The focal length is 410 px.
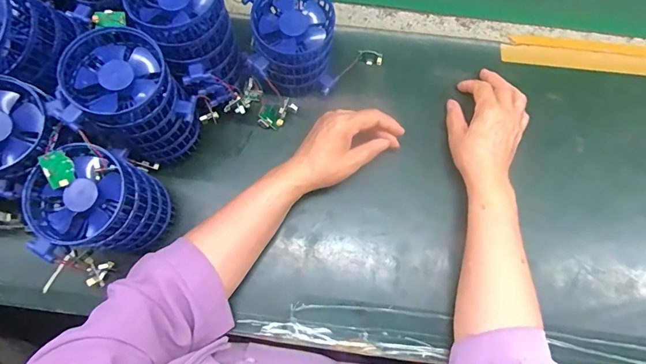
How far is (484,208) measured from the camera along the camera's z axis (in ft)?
1.443

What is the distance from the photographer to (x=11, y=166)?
368 mm

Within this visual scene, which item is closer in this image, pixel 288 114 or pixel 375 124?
pixel 375 124

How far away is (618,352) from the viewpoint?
438 millimetres

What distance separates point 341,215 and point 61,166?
0.968ft

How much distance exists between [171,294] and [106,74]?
21.4cm

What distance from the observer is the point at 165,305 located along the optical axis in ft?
1.291

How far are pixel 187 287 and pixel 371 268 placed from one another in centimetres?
20.2

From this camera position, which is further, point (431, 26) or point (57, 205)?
point (431, 26)

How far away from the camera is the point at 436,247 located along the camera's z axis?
485 millimetres

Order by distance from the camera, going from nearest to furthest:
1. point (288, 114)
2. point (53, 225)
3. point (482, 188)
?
point (53, 225) → point (482, 188) → point (288, 114)

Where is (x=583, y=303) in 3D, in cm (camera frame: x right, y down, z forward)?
(29.3, 13.7, 46.1)

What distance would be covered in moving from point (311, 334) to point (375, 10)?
417mm

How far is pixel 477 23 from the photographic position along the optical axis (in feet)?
1.791

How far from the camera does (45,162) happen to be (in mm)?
367

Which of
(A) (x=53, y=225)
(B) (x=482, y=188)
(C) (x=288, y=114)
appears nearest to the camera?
(A) (x=53, y=225)

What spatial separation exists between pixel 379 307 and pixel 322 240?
0.098 metres

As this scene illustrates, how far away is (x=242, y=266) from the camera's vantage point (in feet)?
1.453

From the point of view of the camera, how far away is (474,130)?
1.504 ft

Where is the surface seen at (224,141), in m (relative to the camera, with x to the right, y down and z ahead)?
(-0.122, -0.050, 0.508)

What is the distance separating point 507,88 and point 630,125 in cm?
16.9

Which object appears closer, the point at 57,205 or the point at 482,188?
the point at 57,205

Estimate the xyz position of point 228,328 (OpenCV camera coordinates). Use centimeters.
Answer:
(-10.2, 15.7, 43.9)
